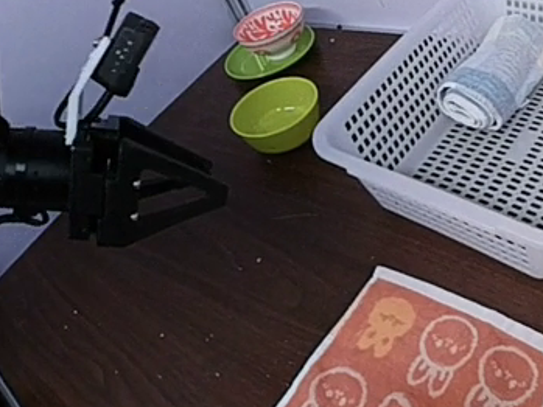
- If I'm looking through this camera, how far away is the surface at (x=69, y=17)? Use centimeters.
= 73.2
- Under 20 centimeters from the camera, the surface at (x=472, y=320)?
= no
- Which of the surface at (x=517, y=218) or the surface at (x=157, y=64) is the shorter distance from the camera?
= surface at (x=517, y=218)
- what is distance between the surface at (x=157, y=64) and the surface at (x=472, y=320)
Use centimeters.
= 68.4
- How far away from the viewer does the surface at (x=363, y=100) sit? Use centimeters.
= 49.5
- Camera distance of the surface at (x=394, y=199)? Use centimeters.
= 47.4
